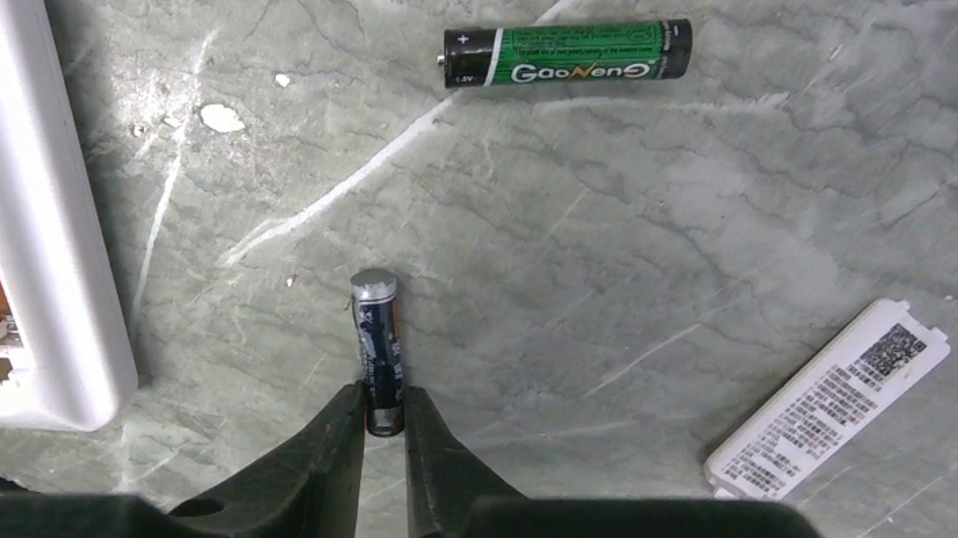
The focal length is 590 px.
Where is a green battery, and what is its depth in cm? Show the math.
Pixel: (565, 52)
Opposite edges: (438, 59), (691, 48)
Apparent span = sqrt((691 - 438)^2 + (59 - 48)^2) = 253 px
Physical span: about 4.3 cm
Distance = focal length * physical span / apparent span = 590 * 4.3 / 253 = 10.0 cm
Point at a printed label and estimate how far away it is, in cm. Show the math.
Pixel: (832, 401)
Opposite edges: (750, 484), (914, 335)
Apparent span = sqrt((914 - 750)^2 + (484 - 335)^2) = 222 px
Physical span: about 5.0 cm
Distance = focal length * physical span / apparent span = 590 * 5.0 / 222 = 13.3 cm
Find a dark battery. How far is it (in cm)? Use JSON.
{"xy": [378, 341], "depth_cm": 13.5}
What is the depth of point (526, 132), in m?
0.117
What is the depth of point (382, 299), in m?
0.130
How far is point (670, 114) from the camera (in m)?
0.114
